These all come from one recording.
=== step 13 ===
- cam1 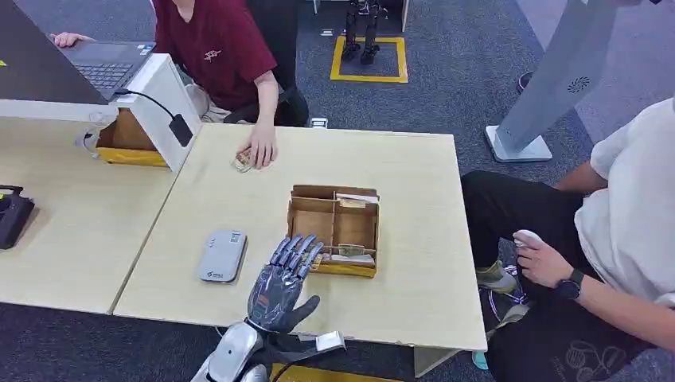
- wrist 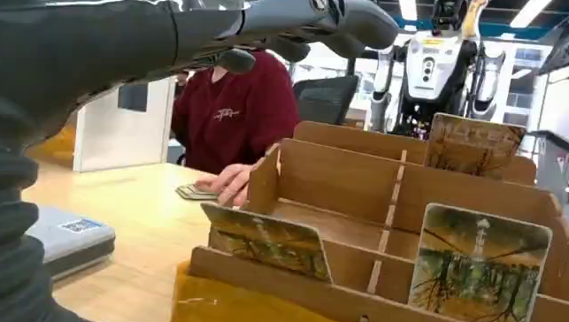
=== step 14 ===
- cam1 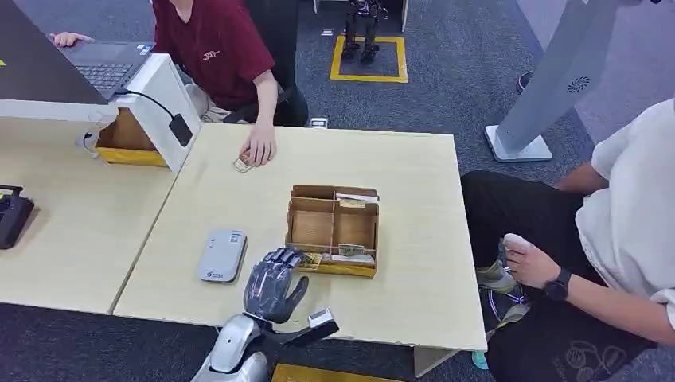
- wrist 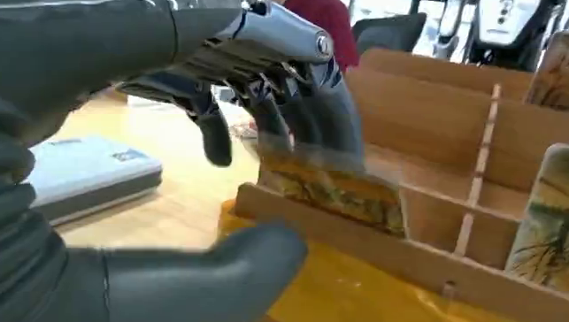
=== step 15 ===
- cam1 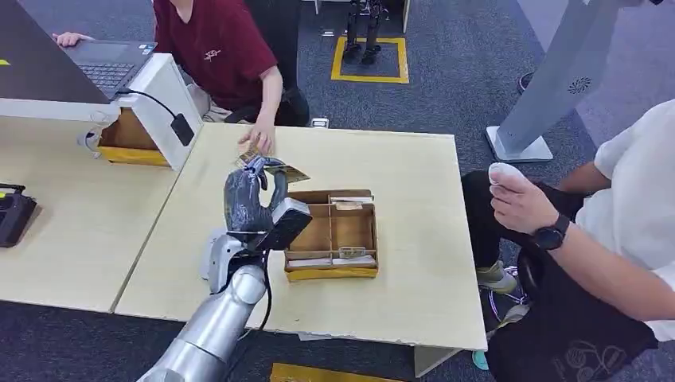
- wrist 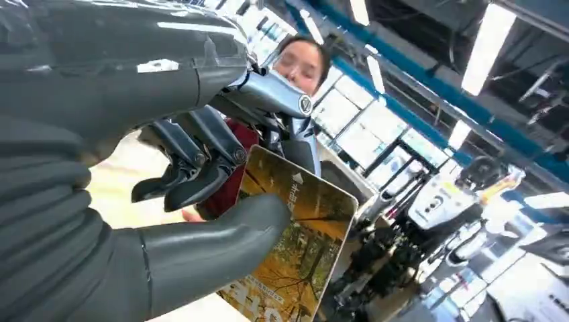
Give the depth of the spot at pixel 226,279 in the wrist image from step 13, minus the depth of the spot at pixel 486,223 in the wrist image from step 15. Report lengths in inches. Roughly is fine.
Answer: -42 inches
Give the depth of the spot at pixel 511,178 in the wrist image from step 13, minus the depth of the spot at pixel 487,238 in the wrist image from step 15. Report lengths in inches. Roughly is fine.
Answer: -40 inches
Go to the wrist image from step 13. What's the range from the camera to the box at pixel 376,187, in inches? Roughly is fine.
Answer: 11 inches
